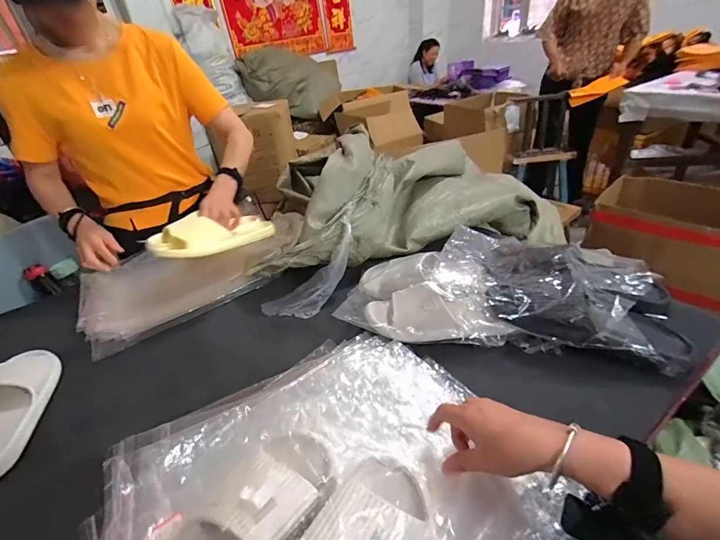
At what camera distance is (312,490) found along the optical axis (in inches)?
15.06

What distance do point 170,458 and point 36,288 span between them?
126.7 centimetres

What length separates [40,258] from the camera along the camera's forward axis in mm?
1343

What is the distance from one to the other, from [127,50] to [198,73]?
0.465 ft

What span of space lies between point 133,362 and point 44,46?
660 millimetres

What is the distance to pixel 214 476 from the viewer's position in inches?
17.21

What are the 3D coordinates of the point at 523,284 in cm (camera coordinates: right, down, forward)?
(25.9, 2.3, 57.6)

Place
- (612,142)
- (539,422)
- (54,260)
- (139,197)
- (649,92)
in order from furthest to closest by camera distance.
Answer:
(612,142) > (649,92) > (54,260) > (139,197) > (539,422)

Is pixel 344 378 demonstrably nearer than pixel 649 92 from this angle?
Yes

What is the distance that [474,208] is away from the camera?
85.9 centimetres

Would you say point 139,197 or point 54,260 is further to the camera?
point 54,260

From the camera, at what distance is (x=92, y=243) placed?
787 mm

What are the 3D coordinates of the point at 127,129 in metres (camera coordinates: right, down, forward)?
(-0.500, -0.303, 0.784)

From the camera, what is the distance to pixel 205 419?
0.500 meters

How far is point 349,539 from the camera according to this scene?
0.331 metres

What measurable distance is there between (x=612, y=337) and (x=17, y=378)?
91.3 cm

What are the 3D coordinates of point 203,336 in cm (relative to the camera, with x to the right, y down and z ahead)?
(-29.0, 12.2, 67.5)

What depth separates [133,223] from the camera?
89.7 cm

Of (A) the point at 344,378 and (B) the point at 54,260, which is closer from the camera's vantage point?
(A) the point at 344,378

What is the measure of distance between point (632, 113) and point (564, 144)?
1.359 ft

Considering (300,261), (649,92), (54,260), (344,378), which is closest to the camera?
(344,378)

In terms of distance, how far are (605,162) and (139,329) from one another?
278.6cm

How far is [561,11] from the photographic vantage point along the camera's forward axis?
78.73 inches
